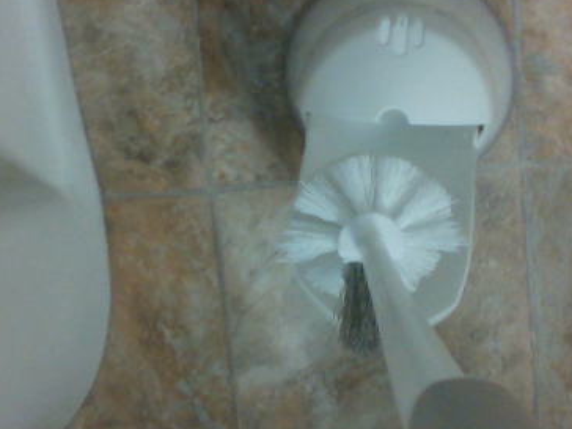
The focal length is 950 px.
Where in the image do you see the holder, and how far from the camera (in inches)? If something is missing from the image, reply can't see it.
Answer: (399, 62), 16.2 inches
What is the depth value of the surface at (489, 365)?
Answer: roughly 24.8 inches
Is distance camera to the surface at (407, 93) smaller than 9 inches?
Answer: no
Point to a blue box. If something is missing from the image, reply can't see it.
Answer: can't see it
